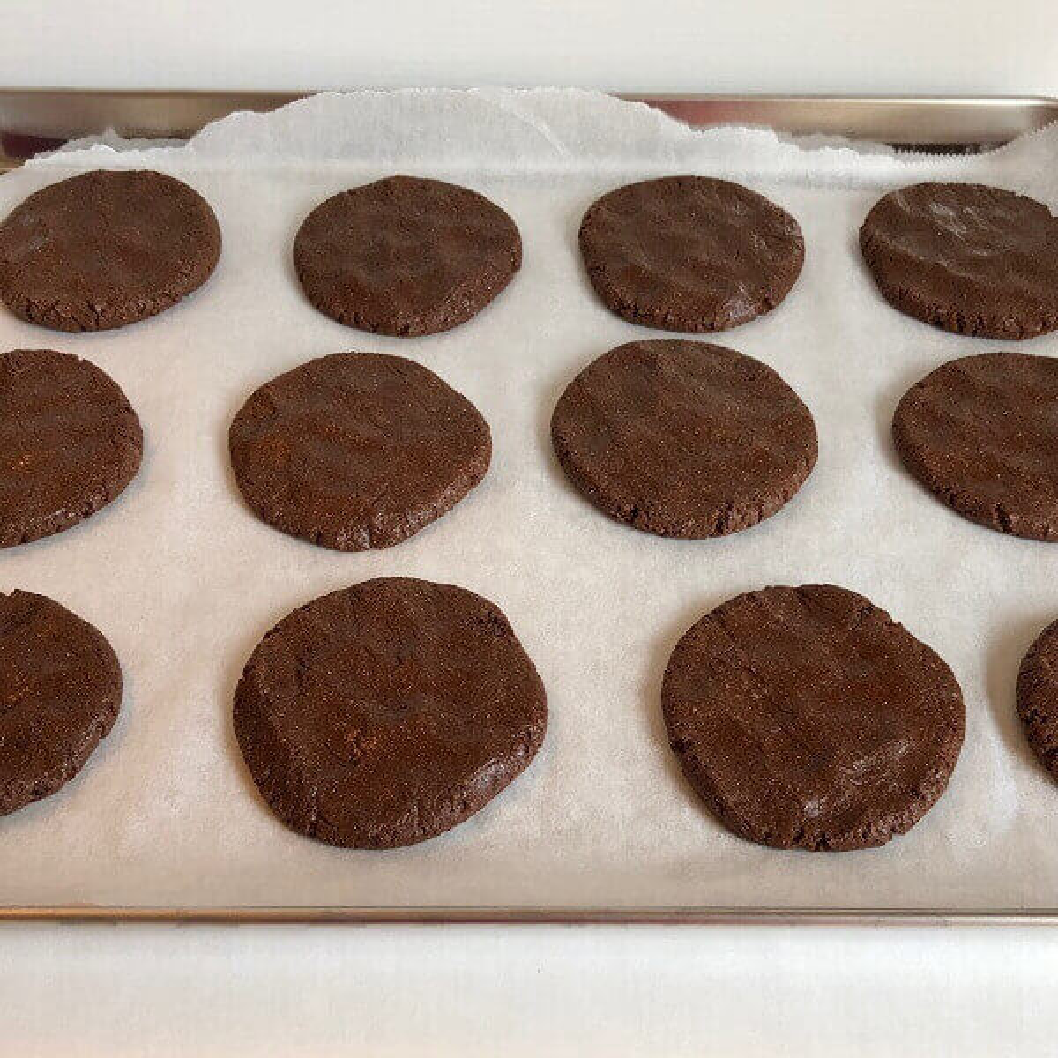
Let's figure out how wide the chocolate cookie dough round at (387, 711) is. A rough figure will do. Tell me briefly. roughly 8 cm
